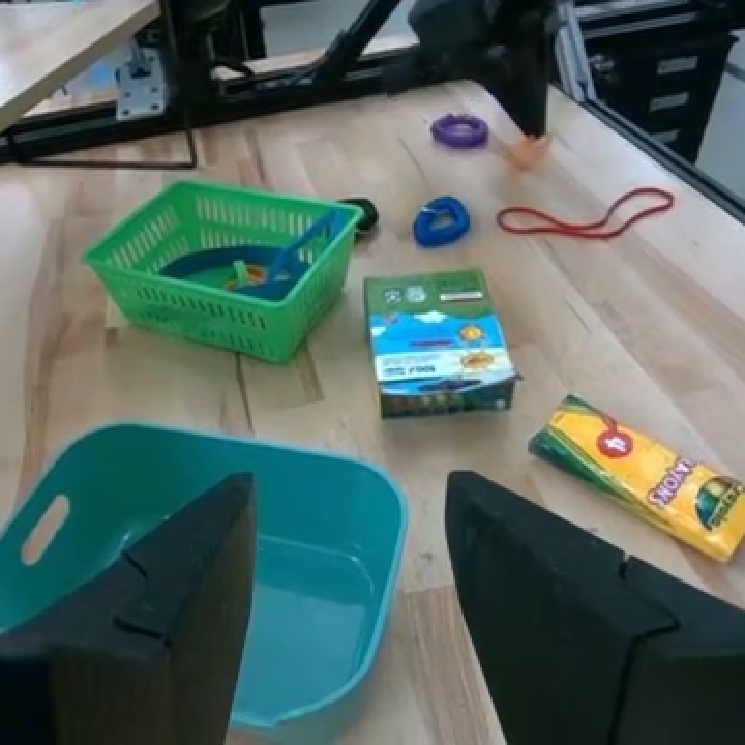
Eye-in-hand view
Prompt: Going to the yellow crayon packet near (667, 487) and then back again, does the gripper move rightward first, in the camera's view?
Response: Yes

Prompt: Cropping away the half of the image with the part of the teal bin near (133, 468), which half would be kept, right or left?
Response: Right

